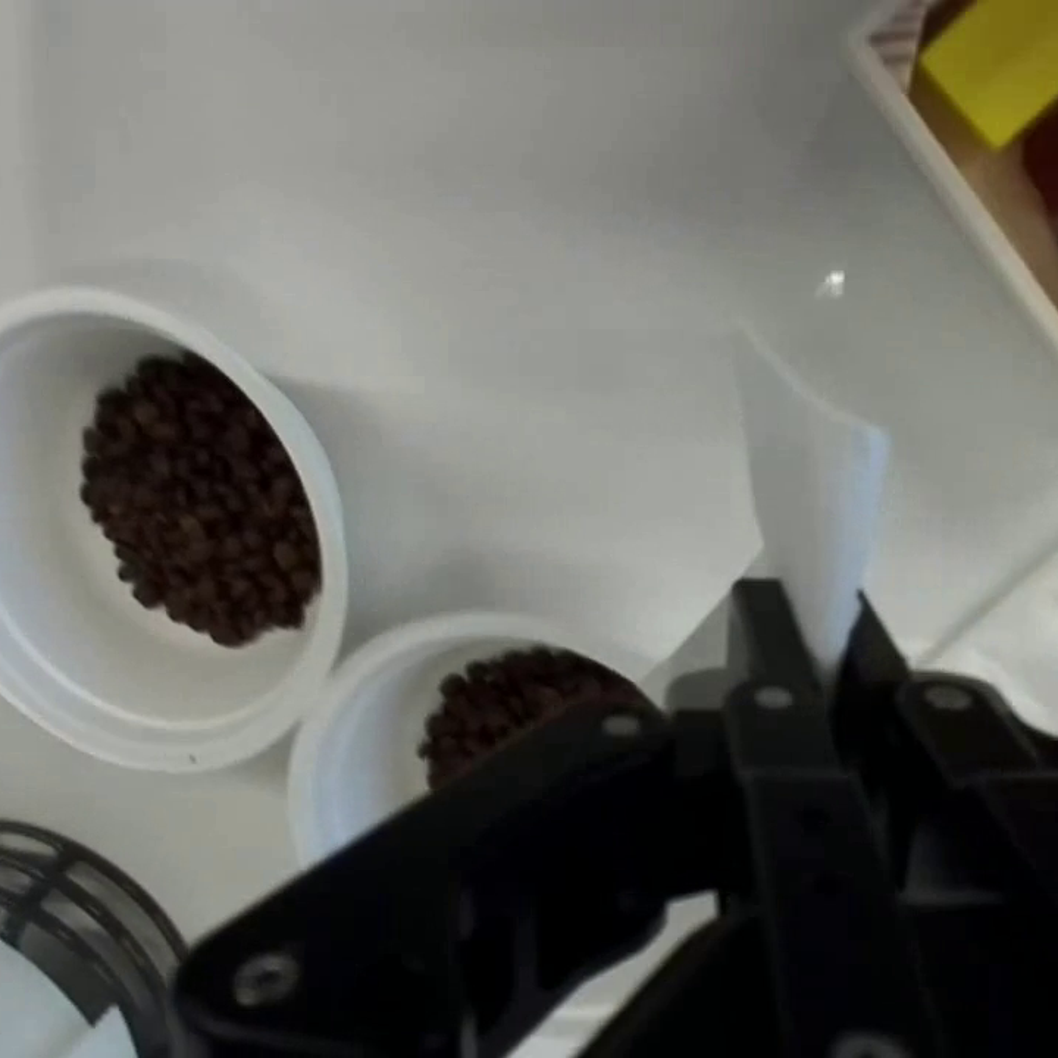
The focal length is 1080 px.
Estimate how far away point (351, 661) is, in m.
0.324
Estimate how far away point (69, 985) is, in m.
0.422
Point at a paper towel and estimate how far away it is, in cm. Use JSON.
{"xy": [814, 445], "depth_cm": 15.5}
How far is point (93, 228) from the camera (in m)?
0.362
